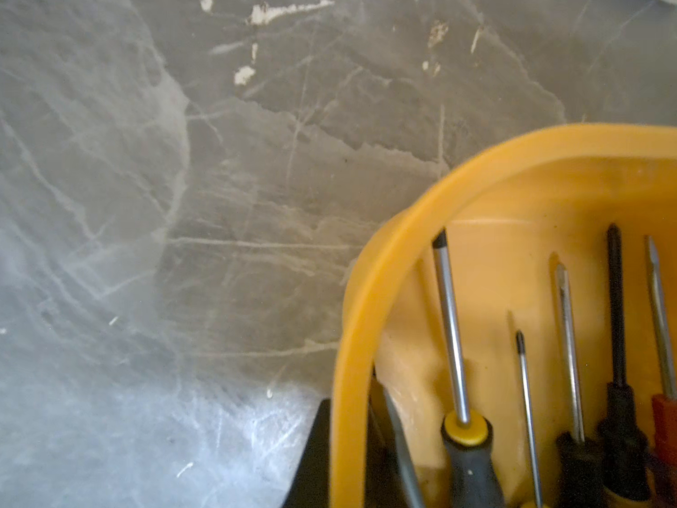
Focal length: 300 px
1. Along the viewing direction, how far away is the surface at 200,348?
around 10 cm
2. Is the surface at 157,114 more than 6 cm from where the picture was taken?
yes
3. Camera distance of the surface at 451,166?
around 11 cm
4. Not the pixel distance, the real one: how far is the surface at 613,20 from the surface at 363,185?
around 12 cm
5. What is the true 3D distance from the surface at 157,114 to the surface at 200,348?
around 7 cm
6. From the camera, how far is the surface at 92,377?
around 10 cm
